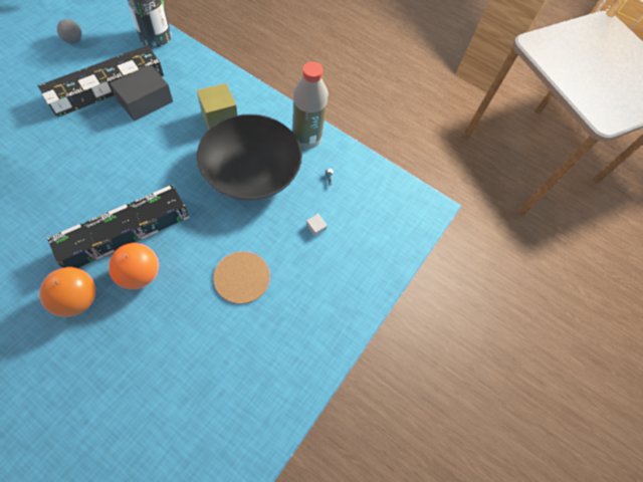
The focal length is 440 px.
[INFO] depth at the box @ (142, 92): 77.5 cm
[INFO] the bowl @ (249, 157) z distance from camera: 78.5 cm
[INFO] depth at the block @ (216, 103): 76.7 cm
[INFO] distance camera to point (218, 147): 77.1 cm
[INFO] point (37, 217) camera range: 70.2 cm
